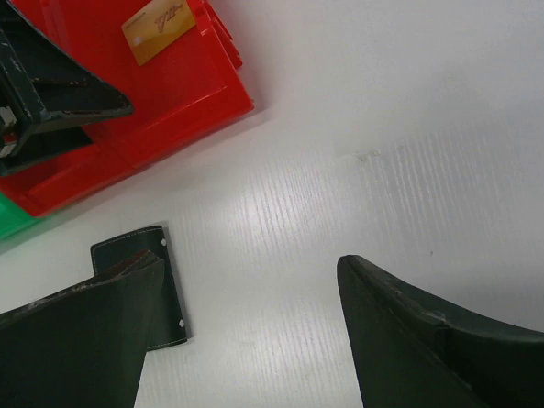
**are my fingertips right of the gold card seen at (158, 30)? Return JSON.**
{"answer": true}

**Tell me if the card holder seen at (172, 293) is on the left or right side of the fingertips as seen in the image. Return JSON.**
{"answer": "left"}

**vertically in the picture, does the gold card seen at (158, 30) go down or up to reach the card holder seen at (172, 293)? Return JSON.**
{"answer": "down"}

